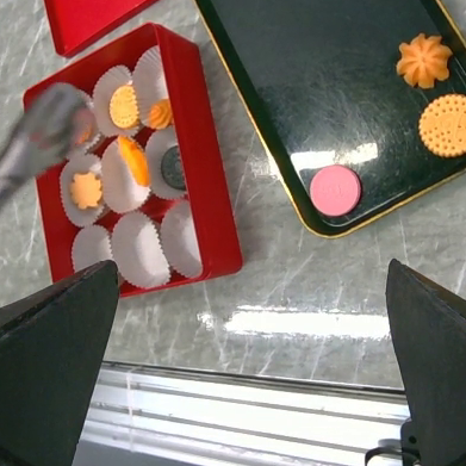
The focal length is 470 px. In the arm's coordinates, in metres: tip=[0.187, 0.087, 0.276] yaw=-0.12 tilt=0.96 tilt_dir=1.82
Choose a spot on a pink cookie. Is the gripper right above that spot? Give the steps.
Pink cookie: pixel (334, 188)
Going straight down, the gripper lands at: (412, 234)
Error right in the picture: about -0.064 m
Error up in the picture: about 0.039 m
Picture right, in the arm's axes = (cos(yaw), sin(yaw)) = (cos(-0.12), sin(-0.12)) = (0.993, -0.120)
Picture up, in the arm's axes = (-sin(yaw), cos(yaw)) = (0.120, 0.993)
Move = error right * picture right + error up * picture up = -0.064 * (0.993, -0.120) + 0.039 * (0.120, 0.993) = (-0.059, 0.046) m
Target = tip + move = (0.187, 0.087) + (-0.059, 0.046) = (0.128, 0.133) m
Distance to move = sqrt((-0.059)^2 + 0.046^2) = 0.075 m
Lined up (within 0.02 m)? 0.075 >= 0.02, so no
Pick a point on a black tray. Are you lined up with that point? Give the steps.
Black tray: pixel (308, 12)
Going straight down, the gripper lands at: (412, 234)
Error right in the picture: about -0.092 m
Error up in the picture: about 0.202 m
Picture right, in the arm's axes = (cos(yaw), sin(yaw)) = (cos(-0.12), sin(-0.12)) = (0.993, -0.120)
Picture up, in the arm's axes = (-sin(yaw), cos(yaw)) = (0.120, 0.993)
Move = error right * picture right + error up * picture up = -0.092 * (0.993, -0.120) + 0.202 * (0.120, 0.993) = (-0.067, 0.212) m
Target = tip + move = (0.187, 0.087) + (-0.067, 0.212) = (0.120, 0.299) m
Distance to move = sqrt((-0.067)^2 + 0.212^2) = 0.222 m
Lined up (within 0.02 m)? 0.222 >= 0.02, so no
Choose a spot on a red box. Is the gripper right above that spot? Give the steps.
Red box: pixel (206, 194)
Going straight down, the gripper lands at: (412, 234)
Error right in the picture: about -0.177 m
Error up in the picture: about 0.035 m
Picture right, in the arm's axes = (cos(yaw), sin(yaw)) = (cos(-0.12), sin(-0.12)) = (0.993, -0.120)
Picture up, in the arm's axes = (-sin(yaw), cos(yaw)) = (0.120, 0.993)
Move = error right * picture right + error up * picture up = -0.177 * (0.993, -0.120) + 0.035 * (0.120, 0.993) = (-0.172, 0.056) m
Target = tip + move = (0.187, 0.087) + (-0.172, 0.056) = (0.015, 0.143) m
Distance to move = sqrt((-0.172)^2 + 0.056^2) = 0.181 m
Lined up (within 0.02 m)? 0.181 >= 0.02, so no
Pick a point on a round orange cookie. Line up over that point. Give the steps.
Round orange cookie: pixel (451, 128)
Going straight down, the gripper lands at: (412, 234)
Error right in the picture: about 0.032 m
Error up in the picture: about 0.083 m
Picture right, in the arm's axes = (cos(yaw), sin(yaw)) = (cos(-0.12), sin(-0.12)) = (0.993, -0.120)
Picture up, in the arm's axes = (-sin(yaw), cos(yaw)) = (0.120, 0.993)
Move = error right * picture right + error up * picture up = 0.032 * (0.993, -0.120) + 0.083 * (0.120, 0.993) = (0.042, 0.079) m
Target = tip + move = (0.187, 0.087) + (0.042, 0.079) = (0.229, 0.166) m
Distance to move = sqrt(0.042^2 + 0.079^2) = 0.089 m
Lined up before the move (within 0.02 m)? 0.089 >= 0.02, so no
